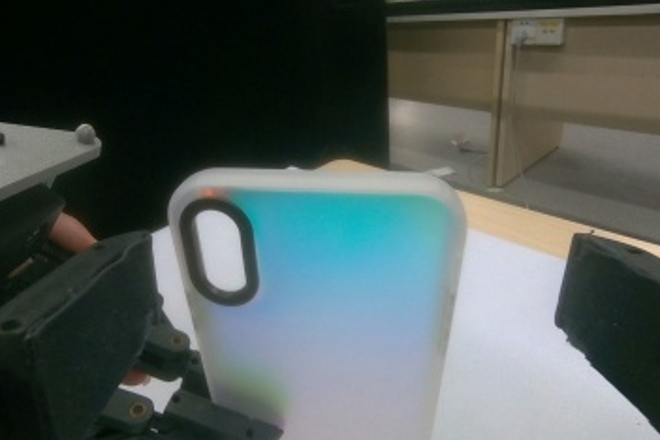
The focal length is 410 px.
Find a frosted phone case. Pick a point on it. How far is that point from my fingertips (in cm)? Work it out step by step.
Where the fingertips would meet: pixel (350, 240), depth ≈ 11.2 cm
Frosted phone case: pixel (322, 346), depth ≈ 10.0 cm
Ahead = object depth - fingertip depth = 10.0 - 11.2 = -1.2 cm
Right of the fingertips ≈ -0.8 cm
Down from the fingertips ≈ 2.5 cm
Straight-line distance = √(ahead² + right² + down²) = √((-1.2)² + (-0.8)² + 2.5²) = 2.9 cm
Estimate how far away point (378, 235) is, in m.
0.083
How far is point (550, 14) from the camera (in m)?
1.261
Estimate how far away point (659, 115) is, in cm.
125.0
